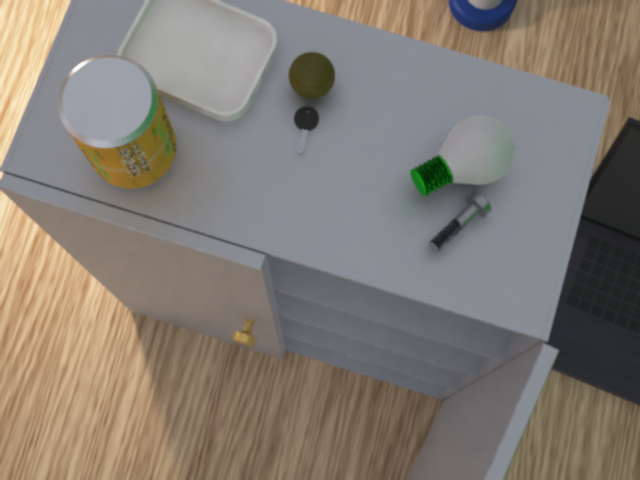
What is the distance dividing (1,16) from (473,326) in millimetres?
978

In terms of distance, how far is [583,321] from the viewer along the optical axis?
1391mm

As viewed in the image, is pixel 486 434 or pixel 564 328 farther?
pixel 564 328

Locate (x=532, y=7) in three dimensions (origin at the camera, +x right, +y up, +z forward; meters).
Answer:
(0.339, 0.371, 1.526)

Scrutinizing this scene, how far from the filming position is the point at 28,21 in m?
1.512

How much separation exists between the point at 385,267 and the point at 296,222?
0.083 metres

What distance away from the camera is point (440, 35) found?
1.513 metres

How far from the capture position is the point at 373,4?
5.002ft

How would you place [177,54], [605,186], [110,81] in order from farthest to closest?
[605,186]
[177,54]
[110,81]

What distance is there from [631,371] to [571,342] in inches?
3.69

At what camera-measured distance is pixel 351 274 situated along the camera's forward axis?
2.585 feet

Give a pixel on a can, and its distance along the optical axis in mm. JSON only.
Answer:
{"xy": [118, 120], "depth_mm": 702}

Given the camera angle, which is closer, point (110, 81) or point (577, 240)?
point (110, 81)

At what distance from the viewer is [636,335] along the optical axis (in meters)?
1.387

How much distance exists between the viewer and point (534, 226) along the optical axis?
79.9 cm

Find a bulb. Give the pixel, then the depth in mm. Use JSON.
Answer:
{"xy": [468, 156], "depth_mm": 761}

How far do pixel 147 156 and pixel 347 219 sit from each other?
0.569 ft

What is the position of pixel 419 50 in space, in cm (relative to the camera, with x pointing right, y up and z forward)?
(8.7, 16.6, 83.7)

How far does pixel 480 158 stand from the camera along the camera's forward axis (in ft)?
2.490
